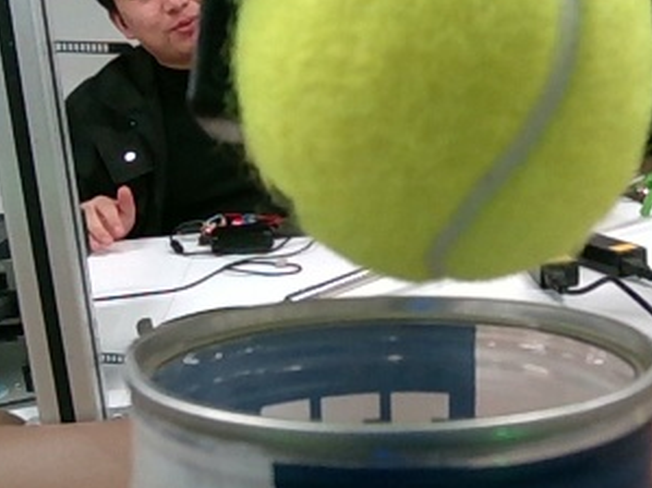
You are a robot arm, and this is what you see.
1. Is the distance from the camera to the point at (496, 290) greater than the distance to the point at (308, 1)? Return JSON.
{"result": true}
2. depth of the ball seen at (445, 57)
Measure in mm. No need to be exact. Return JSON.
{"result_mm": 100}
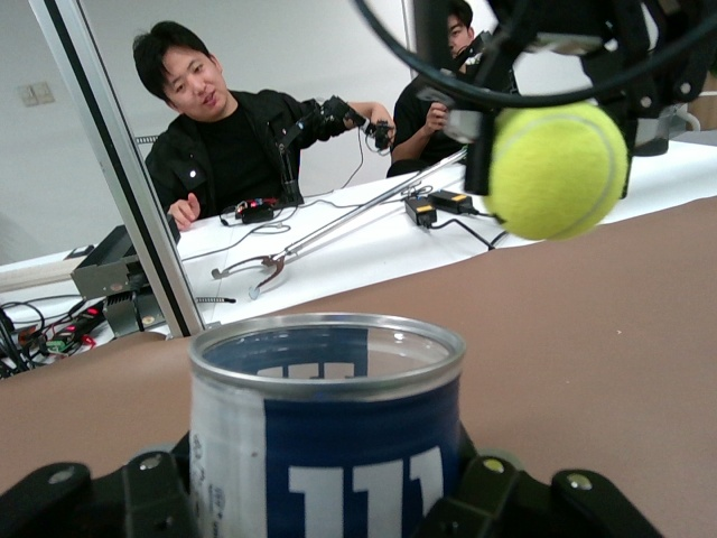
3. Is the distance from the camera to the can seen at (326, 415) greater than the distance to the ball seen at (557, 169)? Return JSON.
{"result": false}
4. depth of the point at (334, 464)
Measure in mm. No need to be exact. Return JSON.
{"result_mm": 87}
